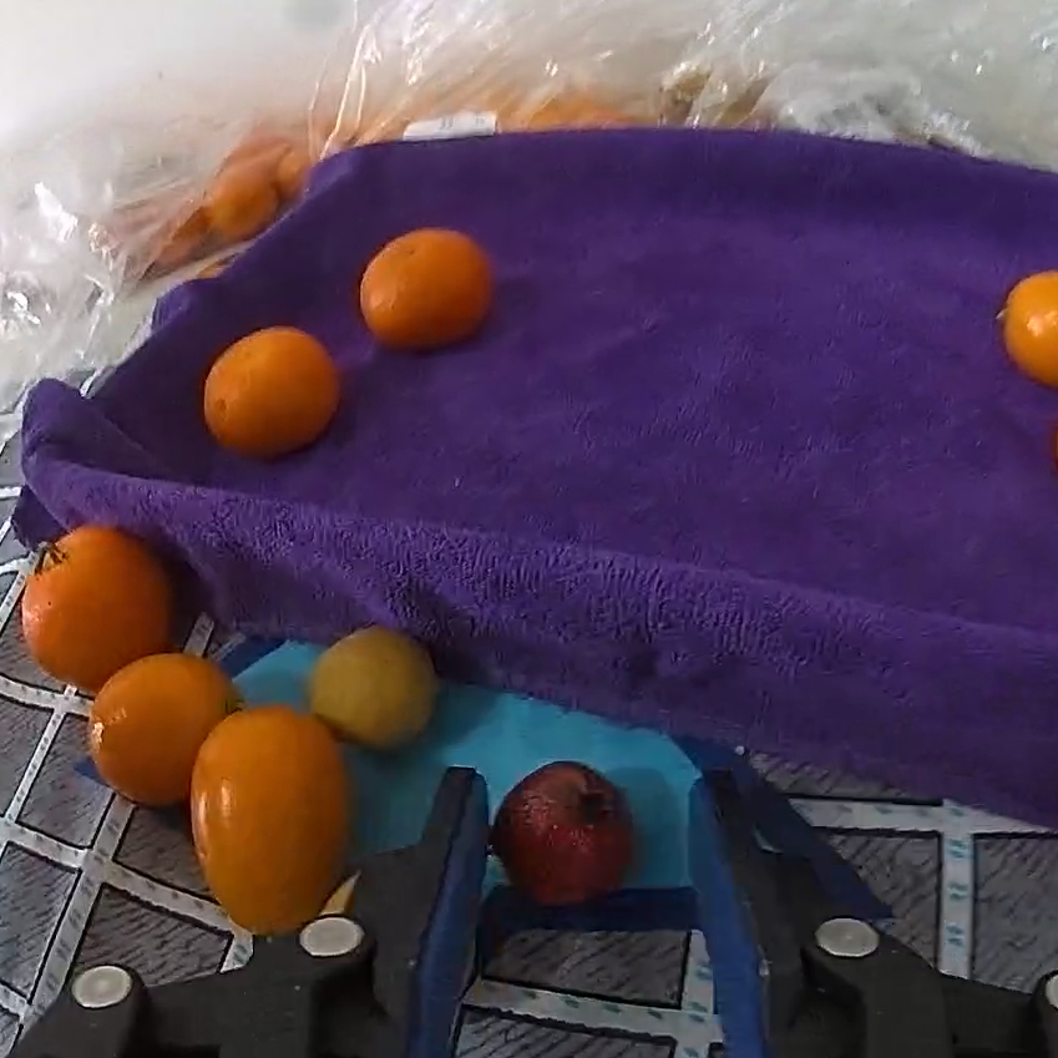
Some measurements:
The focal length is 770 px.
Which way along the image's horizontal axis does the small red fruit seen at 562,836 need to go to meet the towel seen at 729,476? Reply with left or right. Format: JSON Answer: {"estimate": "right"}
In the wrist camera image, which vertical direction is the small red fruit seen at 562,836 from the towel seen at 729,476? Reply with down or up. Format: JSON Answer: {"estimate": "down"}
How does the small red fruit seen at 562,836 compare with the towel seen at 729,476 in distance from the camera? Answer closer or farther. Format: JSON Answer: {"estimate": "closer"}
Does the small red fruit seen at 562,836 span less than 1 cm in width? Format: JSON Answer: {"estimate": false}
